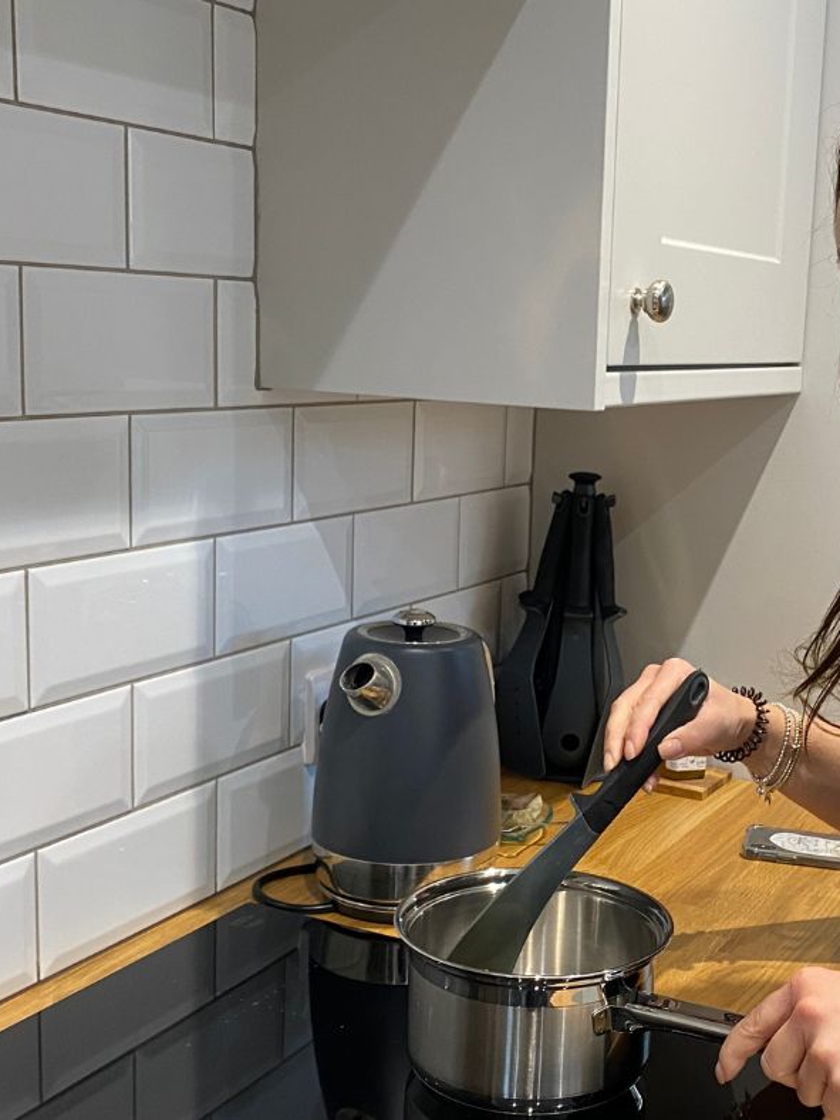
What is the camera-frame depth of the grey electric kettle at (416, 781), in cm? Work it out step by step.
Edges: (395, 614), (393, 913)
Physical size parallel to the image plane ≈ 27.5 cm
Size in pixels = √((395 − 393)² + (913 − 614)²) = 299 px
Focal length ≈ 1370 px
Depth = focal length × physical size ÷ size in pixels = 1370 × 27.5 ÷ 299 = 126.0 cm
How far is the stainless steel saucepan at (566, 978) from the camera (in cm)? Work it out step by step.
Edges: (406, 1016), (738, 1016)
Physical size parallel to the image plane ≈ 23.6 cm
Size in pixels = 738 − 406 = 332 px
Depth = focal length × physical size ÷ size in pixels = 1370 × 23.6 ÷ 332 = 97.4 cm
